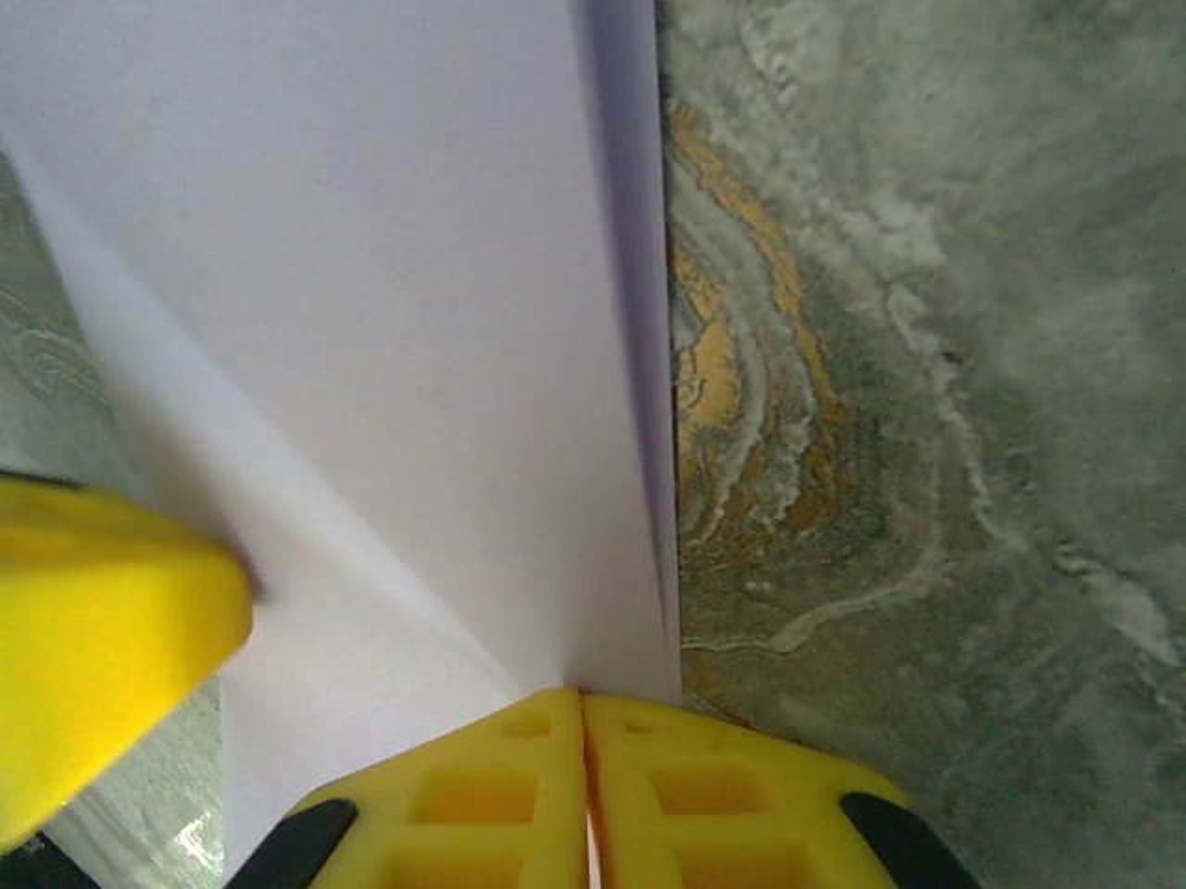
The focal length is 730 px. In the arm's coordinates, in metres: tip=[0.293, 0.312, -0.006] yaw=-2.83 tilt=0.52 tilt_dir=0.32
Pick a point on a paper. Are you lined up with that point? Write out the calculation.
Paper: at (373, 278)
Spot straight below the gripper: (603, 719)
Gap right in the image ≈ -0.024 m
Gap up in the image ≈ 0.055 m
Image right, in the arm's axes = (cos(yaw), sin(yaw)) = (cos(-2.83), sin(-2.83)) = (-0.952, -0.307)
Image up, in the arm's axes = (-sin(yaw), cos(yaw)) = (0.307, -0.952)
Move = gap right × image right + gap up × image up = -0.024 × (-0.952, -0.307) + 0.055 × (0.307, -0.952) = (0.040, -0.045) m
Goal = tip + move = (0.293, 0.312) + (0.040, -0.045) = (0.333, 0.267) m
Distance to move = √(0.040² + (-0.045)²) = 0.060 m
Lined up (within 0.02 m)? 0.060 ≥ 0.02, so no
